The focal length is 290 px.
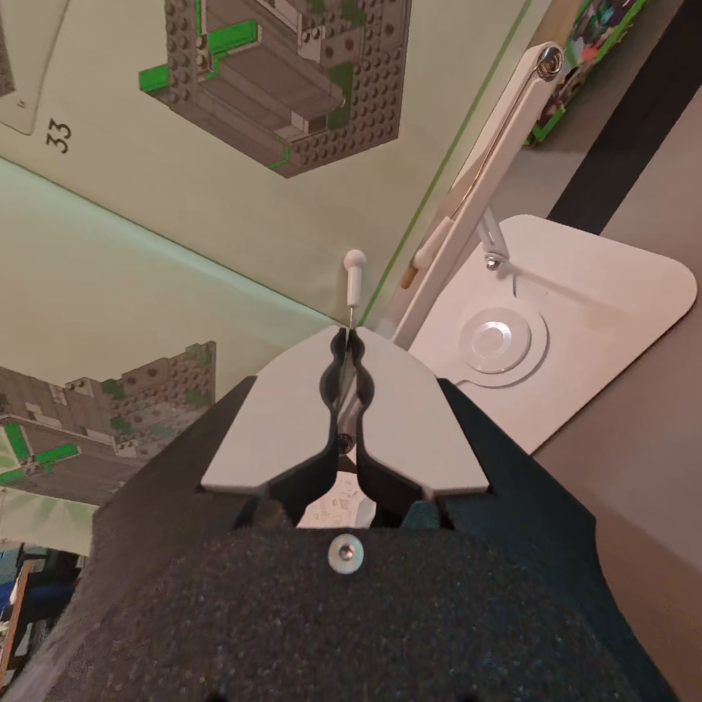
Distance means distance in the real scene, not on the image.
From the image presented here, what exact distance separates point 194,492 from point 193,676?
0.030 meters

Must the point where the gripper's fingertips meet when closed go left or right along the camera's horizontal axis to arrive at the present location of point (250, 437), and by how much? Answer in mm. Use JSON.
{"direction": "left", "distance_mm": 24}

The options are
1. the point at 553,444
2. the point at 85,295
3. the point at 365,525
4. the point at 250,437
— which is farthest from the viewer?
the point at 365,525

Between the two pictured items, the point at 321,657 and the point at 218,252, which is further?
the point at 218,252

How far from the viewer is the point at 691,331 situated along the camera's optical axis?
0.194 metres

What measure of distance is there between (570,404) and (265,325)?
0.767ft

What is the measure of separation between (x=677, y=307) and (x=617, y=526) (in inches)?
5.98

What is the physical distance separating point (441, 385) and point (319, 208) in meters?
0.091

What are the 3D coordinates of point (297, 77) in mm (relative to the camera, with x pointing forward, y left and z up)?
(113, 20, 105)

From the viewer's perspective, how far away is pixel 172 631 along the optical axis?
4.1 centimetres

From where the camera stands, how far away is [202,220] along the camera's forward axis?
0.388 ft

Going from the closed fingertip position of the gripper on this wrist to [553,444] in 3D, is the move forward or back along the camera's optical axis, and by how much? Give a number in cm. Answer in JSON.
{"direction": "forward", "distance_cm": 8.7}

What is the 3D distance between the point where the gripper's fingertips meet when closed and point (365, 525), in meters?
0.228

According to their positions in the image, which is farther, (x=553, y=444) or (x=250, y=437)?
(x=553, y=444)

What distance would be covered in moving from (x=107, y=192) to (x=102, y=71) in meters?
0.038

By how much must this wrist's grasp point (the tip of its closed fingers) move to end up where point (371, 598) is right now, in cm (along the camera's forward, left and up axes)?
(-10.0, -0.4, -4.6)

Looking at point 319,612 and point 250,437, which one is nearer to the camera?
point 319,612

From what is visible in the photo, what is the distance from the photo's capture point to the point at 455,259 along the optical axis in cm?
13.6

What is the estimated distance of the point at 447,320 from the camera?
315 millimetres

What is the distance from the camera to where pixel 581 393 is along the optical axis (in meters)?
0.223

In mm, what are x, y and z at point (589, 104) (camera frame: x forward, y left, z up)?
(272, -220, 227)

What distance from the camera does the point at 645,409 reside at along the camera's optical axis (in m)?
0.200

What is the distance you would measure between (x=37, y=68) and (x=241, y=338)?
0.351ft

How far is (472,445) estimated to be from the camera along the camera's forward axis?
7.3cm

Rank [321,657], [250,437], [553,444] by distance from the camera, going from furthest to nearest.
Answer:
[553,444], [250,437], [321,657]

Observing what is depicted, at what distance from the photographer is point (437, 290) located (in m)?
0.138

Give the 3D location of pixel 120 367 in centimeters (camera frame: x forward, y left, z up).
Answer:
(11.8, 9.3, -0.7)
